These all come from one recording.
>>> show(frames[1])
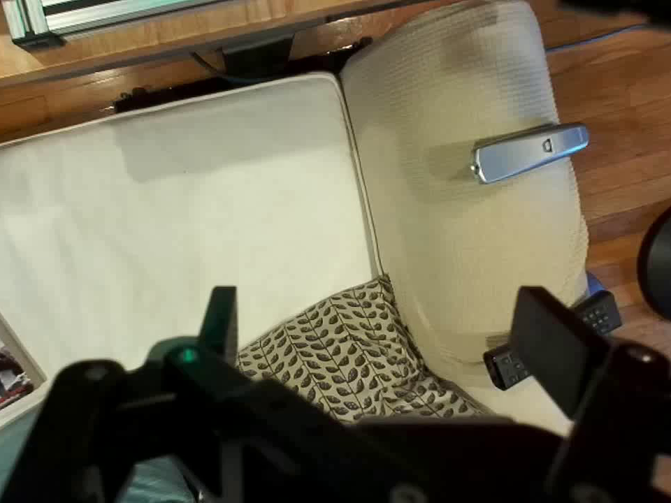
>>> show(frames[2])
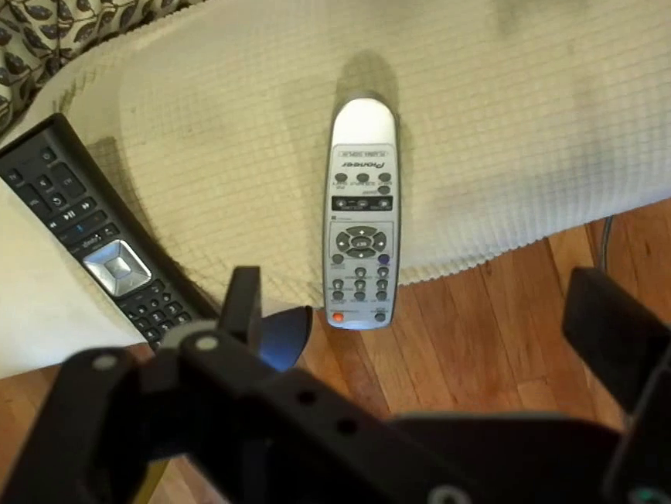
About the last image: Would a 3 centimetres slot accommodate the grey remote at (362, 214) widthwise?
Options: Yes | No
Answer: No
